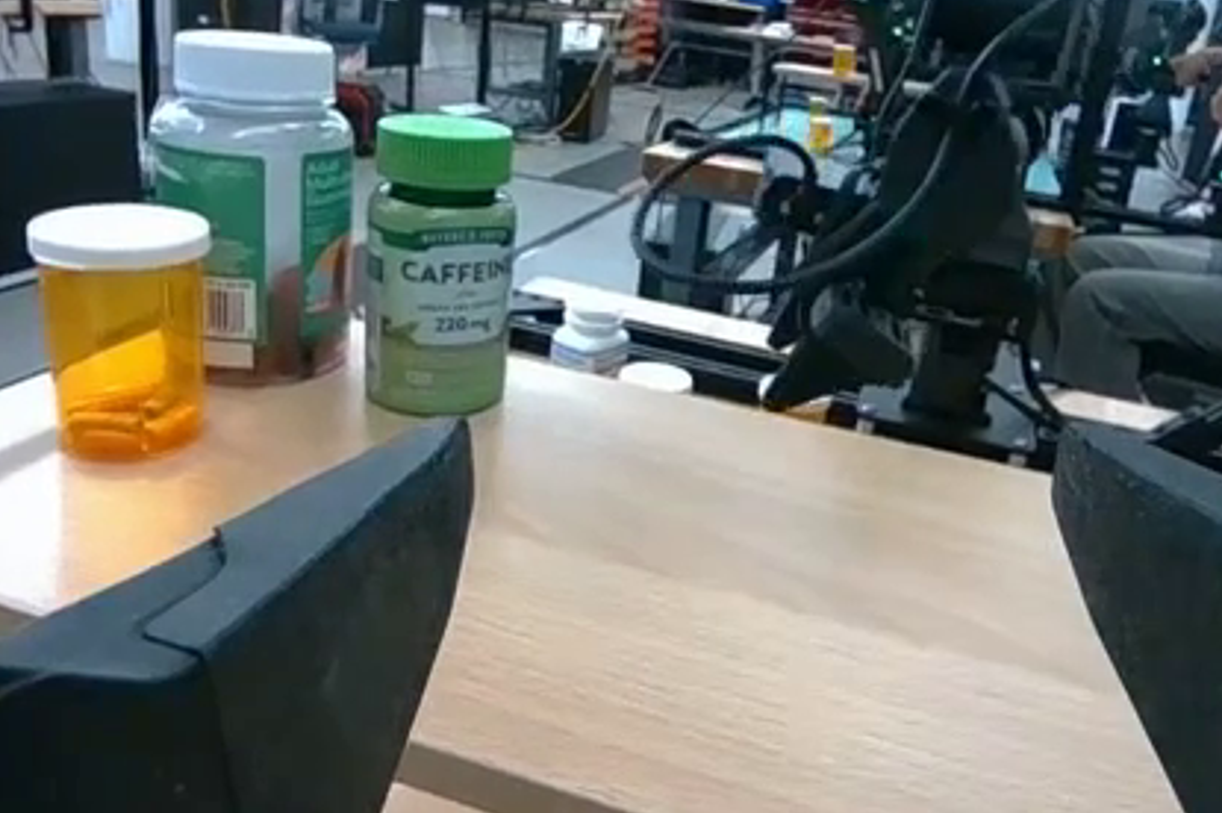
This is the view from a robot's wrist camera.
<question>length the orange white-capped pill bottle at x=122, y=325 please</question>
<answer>74 millimeters</answer>
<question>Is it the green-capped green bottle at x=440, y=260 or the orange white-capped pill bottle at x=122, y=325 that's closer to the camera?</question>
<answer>the orange white-capped pill bottle</answer>
